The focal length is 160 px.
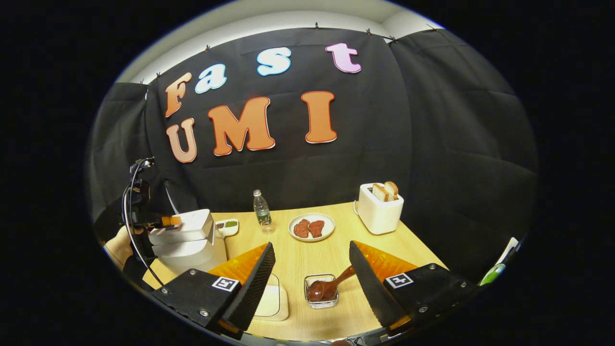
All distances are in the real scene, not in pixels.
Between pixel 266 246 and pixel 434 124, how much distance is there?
928 millimetres

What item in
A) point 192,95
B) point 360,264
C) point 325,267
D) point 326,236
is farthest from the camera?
point 192,95

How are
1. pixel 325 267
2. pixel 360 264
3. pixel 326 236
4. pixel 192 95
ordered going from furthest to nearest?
1. pixel 192 95
2. pixel 326 236
3. pixel 325 267
4. pixel 360 264

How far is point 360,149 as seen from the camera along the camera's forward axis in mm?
788

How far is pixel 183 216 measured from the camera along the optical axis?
0.415m

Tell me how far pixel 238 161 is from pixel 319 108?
0.534 metres

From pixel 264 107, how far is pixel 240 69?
33.9cm

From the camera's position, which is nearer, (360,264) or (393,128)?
(360,264)

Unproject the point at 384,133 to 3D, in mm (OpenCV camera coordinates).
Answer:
(427, -279, 763)

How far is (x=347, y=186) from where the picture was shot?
85.5 cm

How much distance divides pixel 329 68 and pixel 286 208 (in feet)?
3.075

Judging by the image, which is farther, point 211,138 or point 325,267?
point 211,138

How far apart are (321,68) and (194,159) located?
939 mm

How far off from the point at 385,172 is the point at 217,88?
1132mm

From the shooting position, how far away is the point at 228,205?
85.7cm

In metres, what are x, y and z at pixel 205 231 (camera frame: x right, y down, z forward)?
(-0.309, 0.185, 0.358)

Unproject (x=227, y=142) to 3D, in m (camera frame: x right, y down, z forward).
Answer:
(-0.432, -0.209, 0.727)

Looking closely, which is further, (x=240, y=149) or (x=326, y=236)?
(x=240, y=149)

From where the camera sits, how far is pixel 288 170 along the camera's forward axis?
804mm

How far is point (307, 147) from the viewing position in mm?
771

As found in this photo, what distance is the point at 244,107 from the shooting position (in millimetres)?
669

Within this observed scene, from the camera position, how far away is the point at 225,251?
0.453 m

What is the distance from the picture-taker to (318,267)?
399 millimetres
